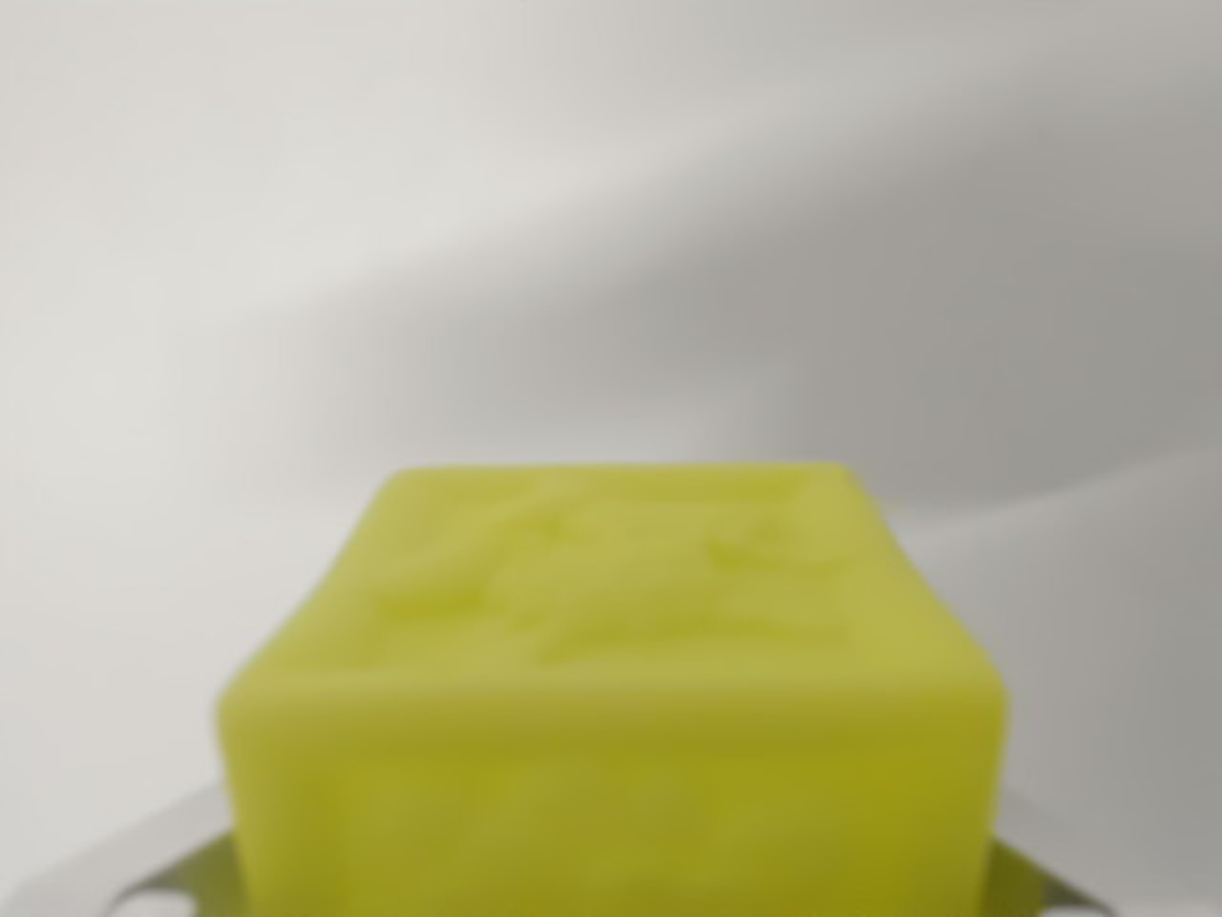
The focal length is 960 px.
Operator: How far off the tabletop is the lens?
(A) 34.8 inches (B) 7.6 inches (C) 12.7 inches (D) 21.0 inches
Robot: (B)
